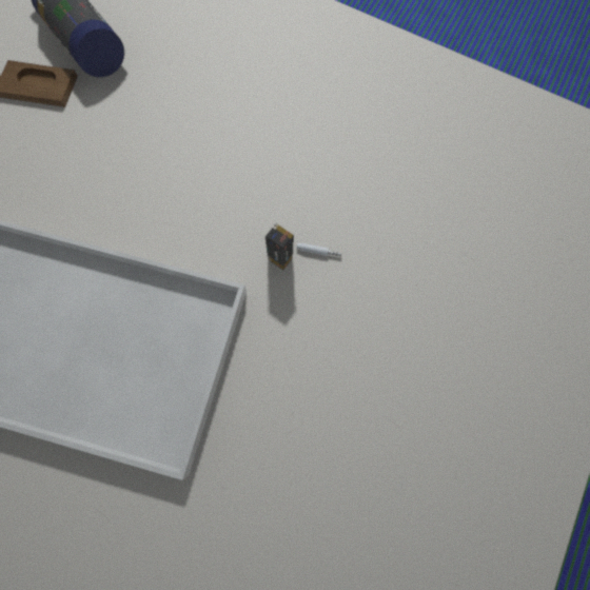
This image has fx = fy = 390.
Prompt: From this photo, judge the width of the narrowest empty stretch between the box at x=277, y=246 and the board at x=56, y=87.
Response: 28.8 cm.

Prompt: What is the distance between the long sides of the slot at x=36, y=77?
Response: 2.2 cm.

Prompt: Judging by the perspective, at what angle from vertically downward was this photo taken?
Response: 16°.

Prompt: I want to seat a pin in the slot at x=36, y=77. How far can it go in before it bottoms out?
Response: 0.6 cm.

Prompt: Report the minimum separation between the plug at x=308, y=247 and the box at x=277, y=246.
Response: 1.0 cm.

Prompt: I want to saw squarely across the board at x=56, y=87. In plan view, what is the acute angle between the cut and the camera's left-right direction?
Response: 85°.

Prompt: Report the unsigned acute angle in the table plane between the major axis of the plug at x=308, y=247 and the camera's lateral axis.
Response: 12°.

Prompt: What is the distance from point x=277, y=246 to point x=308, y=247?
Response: 5.8 cm.

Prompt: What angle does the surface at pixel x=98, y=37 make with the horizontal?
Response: 90°.

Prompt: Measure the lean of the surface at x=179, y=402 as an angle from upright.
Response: 90°.

